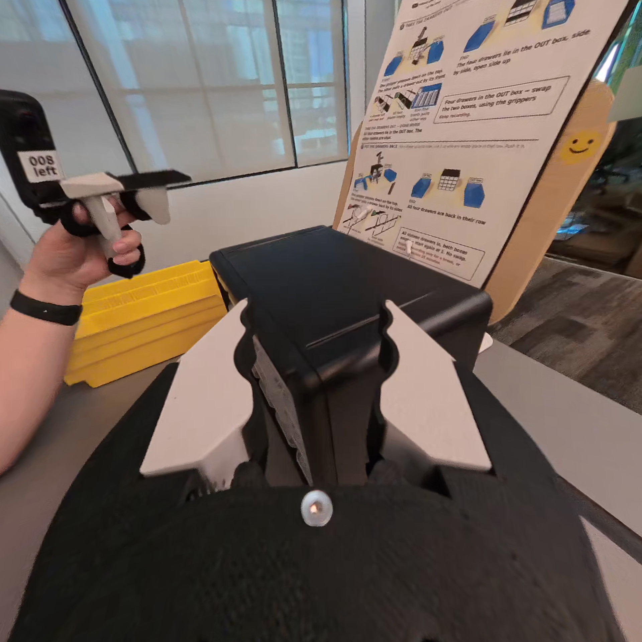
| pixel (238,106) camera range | 2.52 m. |
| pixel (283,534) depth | 0.05 m. |
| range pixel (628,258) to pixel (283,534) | 2.94 m. |
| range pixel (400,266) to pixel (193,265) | 0.54 m. |
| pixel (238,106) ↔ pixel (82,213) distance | 2.99 m. |
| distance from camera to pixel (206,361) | 0.09 m. |
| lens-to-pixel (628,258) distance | 1.93 m. |
